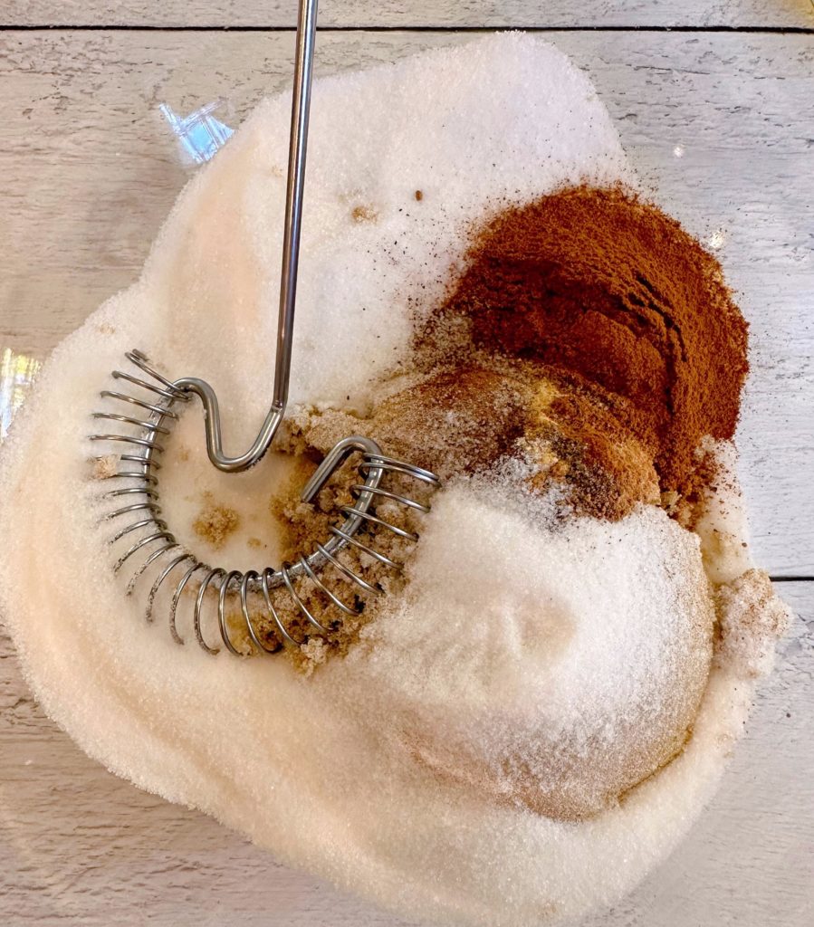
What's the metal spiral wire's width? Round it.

roughly 0.06 meters

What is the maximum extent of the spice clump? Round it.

roughly 0.06 meters

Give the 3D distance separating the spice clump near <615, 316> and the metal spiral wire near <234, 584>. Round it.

roughly 0.09 meters

